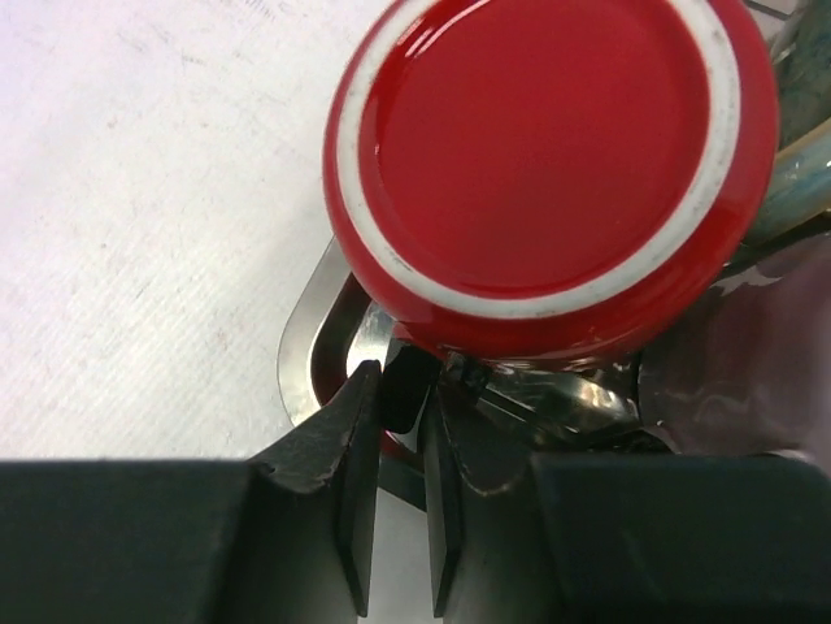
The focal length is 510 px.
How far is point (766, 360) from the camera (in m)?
0.108
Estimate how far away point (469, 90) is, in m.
0.104
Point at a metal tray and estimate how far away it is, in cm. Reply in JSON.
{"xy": [301, 343], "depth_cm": 17.2}
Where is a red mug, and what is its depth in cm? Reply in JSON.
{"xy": [552, 161], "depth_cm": 9.8}
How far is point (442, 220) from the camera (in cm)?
10.2
